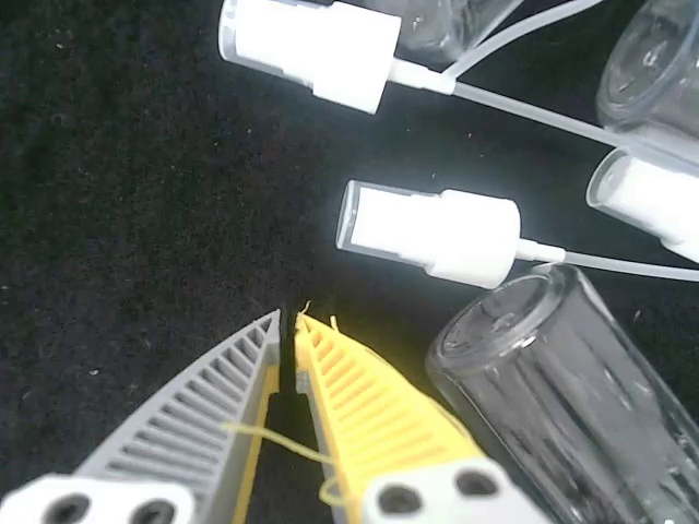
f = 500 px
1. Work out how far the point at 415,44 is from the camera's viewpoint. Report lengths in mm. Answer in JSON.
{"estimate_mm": 134}
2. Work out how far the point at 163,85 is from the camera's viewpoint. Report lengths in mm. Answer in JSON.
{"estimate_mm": 129}
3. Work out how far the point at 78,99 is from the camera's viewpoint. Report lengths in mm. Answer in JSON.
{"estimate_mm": 128}
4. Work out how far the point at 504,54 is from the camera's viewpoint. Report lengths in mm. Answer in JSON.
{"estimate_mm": 138}
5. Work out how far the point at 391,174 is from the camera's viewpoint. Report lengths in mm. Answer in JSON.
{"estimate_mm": 134}
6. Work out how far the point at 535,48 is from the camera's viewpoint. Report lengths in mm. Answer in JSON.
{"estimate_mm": 138}
